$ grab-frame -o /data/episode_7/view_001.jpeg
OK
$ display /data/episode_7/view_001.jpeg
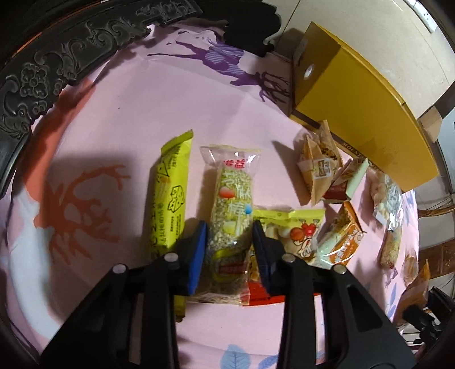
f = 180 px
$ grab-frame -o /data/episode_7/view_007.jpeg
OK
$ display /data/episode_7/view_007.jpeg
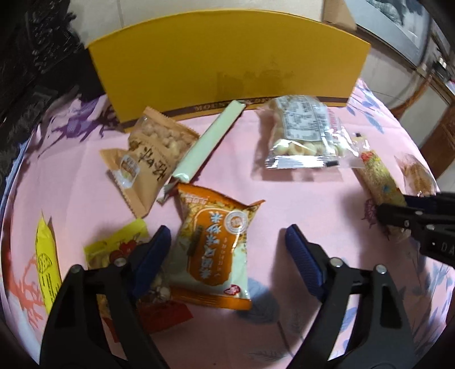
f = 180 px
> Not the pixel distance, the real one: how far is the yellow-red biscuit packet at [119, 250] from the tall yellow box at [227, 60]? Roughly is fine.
18 centimeters
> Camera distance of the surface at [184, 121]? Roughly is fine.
18 centimeters
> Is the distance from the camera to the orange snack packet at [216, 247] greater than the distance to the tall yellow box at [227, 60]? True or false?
false
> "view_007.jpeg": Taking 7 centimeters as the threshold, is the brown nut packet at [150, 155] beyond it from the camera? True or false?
true
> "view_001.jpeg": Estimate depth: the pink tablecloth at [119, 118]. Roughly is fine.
14 centimeters
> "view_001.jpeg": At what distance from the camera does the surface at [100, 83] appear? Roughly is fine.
14 centimeters
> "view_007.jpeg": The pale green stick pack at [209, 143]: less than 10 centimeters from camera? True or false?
false
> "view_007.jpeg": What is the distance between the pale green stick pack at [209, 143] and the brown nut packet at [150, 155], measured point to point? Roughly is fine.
5 centimeters
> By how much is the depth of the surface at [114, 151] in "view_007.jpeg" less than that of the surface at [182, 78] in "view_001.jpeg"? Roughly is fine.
7 centimeters
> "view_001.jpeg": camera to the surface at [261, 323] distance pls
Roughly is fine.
10 centimeters
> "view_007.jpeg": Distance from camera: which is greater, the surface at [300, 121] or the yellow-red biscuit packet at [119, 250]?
the surface at [300, 121]
